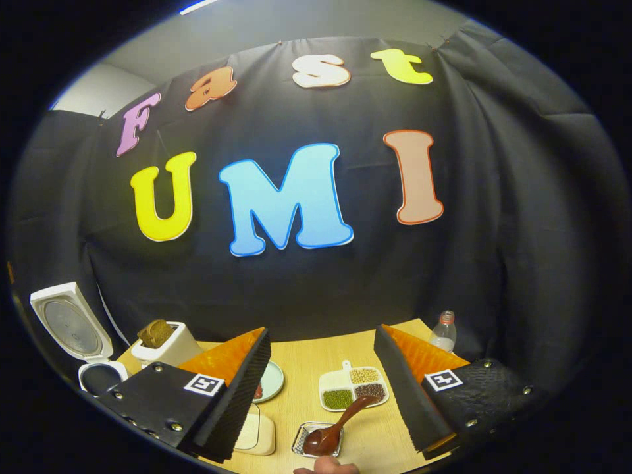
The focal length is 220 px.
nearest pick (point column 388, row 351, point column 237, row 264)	Point column 388, row 351
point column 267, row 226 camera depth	521 millimetres
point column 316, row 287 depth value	537 millimetres
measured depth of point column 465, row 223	511 millimetres
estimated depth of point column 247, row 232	526 millimetres
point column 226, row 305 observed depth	556 millimetres
